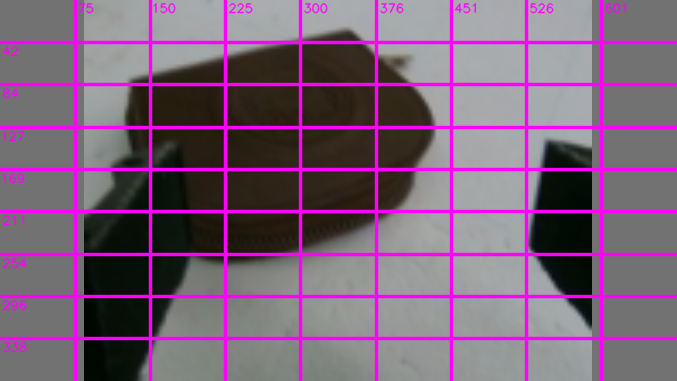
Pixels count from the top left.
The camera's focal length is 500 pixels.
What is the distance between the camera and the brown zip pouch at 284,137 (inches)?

I'd say 7.0 inches.

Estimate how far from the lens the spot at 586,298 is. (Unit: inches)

The depth is 3.9 inches.

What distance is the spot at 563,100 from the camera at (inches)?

Close to 9.9 inches.

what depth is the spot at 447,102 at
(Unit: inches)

9.4 inches.

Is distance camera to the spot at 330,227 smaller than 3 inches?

No

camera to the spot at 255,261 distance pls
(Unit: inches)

Depth: 6.8 inches.

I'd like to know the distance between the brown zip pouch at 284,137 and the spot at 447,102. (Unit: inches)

Estimated: 3.8 inches.

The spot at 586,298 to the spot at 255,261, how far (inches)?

It comes to 4.2 inches.

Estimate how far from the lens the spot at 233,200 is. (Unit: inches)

Estimated at 6.2 inches.

